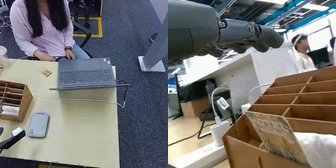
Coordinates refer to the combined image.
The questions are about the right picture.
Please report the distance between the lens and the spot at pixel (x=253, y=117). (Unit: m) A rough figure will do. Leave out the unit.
0.15

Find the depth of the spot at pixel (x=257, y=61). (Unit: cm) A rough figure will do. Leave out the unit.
48

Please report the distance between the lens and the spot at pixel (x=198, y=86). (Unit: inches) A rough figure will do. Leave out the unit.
40

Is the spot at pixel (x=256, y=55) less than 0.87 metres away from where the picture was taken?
yes

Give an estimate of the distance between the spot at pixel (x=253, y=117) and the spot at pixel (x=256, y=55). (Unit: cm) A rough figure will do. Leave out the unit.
36

